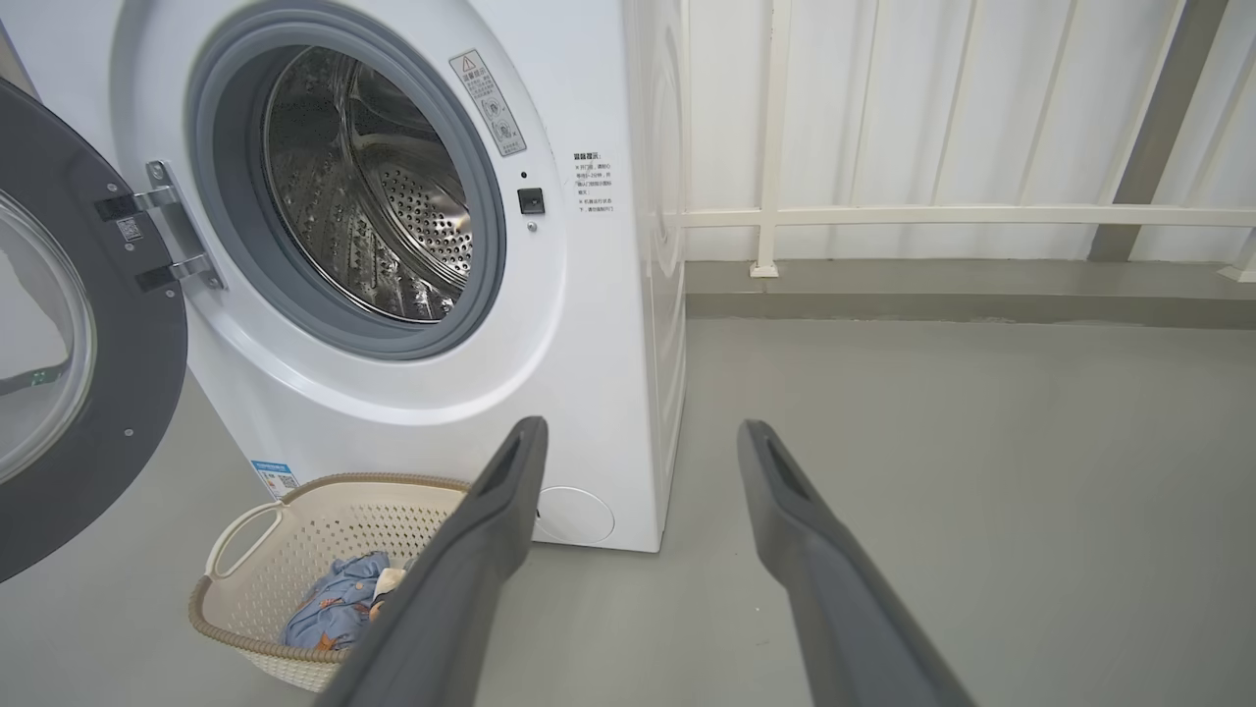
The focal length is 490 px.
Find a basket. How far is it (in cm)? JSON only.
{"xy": [355, 514], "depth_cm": 62.5}
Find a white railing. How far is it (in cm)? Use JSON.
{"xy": [987, 214], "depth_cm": 104.3}
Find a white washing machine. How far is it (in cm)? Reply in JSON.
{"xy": [498, 155], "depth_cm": 40.0}
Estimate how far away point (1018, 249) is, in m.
1.16
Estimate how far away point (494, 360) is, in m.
0.51
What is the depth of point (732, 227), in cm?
122.6
